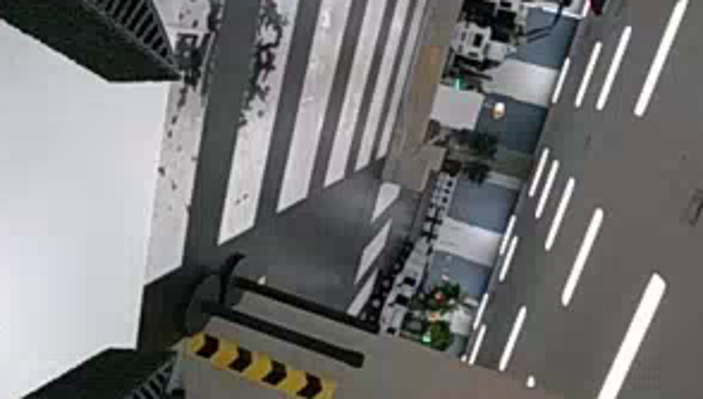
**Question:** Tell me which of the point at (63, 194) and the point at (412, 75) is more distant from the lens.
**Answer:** the point at (412, 75)

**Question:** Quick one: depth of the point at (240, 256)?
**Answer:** 9.8 feet

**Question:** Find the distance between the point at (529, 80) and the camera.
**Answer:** 47.3 feet

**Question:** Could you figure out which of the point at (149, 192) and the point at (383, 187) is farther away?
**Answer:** the point at (383, 187)

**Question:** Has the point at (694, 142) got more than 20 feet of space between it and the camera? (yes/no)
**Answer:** no

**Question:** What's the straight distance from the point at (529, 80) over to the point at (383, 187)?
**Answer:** 30.0 feet

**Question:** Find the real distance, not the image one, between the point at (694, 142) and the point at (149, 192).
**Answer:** 14.7 feet

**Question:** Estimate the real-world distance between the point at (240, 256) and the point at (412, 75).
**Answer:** 14.0 feet

